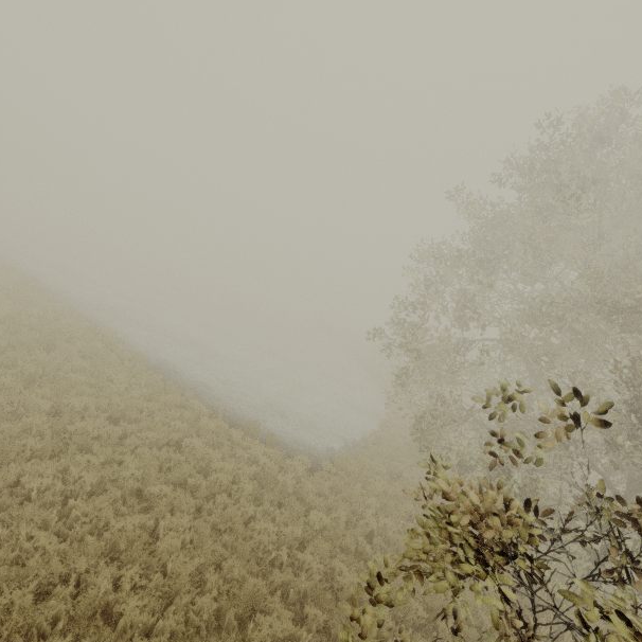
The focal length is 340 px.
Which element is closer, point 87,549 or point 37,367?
point 87,549

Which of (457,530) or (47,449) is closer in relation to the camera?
(457,530)

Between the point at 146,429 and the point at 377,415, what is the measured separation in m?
15.3

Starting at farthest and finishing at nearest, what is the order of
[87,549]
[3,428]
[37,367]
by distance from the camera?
[37,367], [3,428], [87,549]

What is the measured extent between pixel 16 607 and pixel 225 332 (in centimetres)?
2299

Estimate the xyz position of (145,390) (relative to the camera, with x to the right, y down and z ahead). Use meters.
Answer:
(-5.90, 2.36, 11.28)

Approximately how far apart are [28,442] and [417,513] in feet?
35.9

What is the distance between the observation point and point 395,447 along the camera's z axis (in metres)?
16.0

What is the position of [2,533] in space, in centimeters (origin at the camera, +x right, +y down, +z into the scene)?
(-505, 337, 524)

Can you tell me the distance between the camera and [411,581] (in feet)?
7.72

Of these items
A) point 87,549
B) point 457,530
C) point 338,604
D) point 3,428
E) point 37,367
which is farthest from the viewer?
point 37,367

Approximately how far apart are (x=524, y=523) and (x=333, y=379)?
80.6 feet

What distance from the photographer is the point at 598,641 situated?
146 cm

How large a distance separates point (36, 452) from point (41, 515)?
1973mm

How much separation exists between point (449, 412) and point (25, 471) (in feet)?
43.3

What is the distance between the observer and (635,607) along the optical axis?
2050 mm

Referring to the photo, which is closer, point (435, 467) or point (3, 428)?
point (435, 467)

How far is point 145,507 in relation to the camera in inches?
282
